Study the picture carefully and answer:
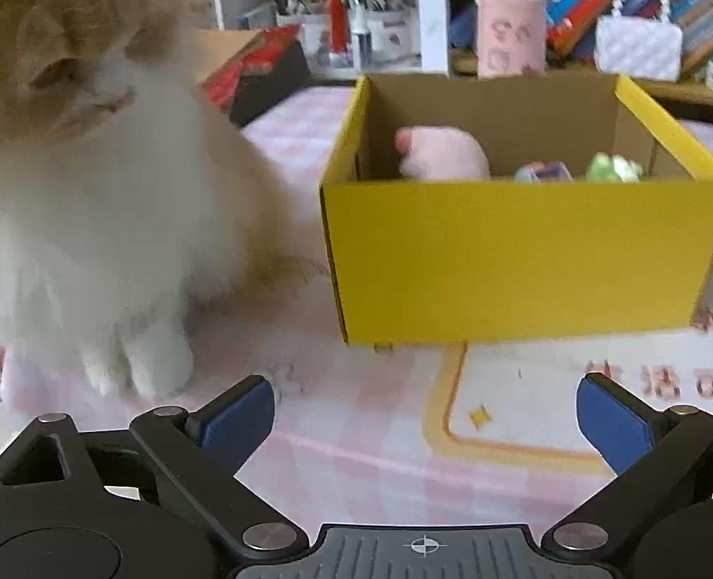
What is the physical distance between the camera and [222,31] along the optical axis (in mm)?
811

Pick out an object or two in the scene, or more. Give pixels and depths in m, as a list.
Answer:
- tabletop [355,445]: 0.289 m

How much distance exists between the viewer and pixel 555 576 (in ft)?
0.171

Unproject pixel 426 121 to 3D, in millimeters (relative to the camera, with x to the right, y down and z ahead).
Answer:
(61, -150, 457)

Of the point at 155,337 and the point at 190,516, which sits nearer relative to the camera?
the point at 190,516

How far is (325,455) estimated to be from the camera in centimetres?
28.6

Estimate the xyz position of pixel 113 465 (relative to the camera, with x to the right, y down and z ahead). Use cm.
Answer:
(-4.5, 3.2, 8.7)

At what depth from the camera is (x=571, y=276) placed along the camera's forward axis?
0.296 meters

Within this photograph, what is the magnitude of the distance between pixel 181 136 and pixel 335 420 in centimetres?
18.0

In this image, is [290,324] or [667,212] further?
[290,324]

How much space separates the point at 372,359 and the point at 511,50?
426 mm

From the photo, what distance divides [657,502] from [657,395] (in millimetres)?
263

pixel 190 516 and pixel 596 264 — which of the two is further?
pixel 596 264

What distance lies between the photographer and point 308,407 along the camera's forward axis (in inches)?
12.36

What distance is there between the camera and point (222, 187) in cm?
32.2

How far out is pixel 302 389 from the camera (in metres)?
0.326

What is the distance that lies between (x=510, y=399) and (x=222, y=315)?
213 millimetres

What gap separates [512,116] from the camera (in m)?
0.445
